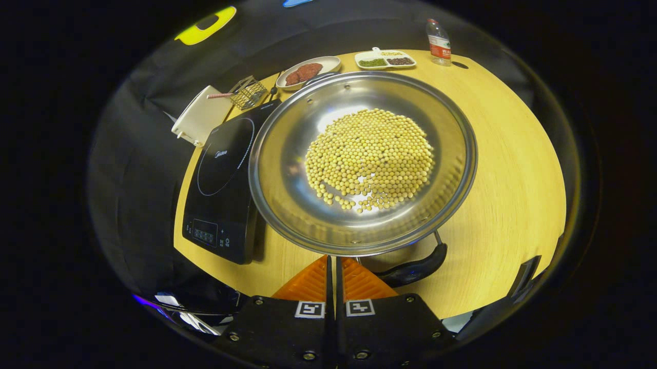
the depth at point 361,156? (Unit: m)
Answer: 0.206 m
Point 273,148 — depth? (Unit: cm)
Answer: 21.8 cm
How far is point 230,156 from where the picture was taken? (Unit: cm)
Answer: 27.9 cm
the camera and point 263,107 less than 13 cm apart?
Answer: No
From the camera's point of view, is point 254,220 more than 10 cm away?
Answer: Yes
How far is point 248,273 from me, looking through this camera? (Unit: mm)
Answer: 240 mm
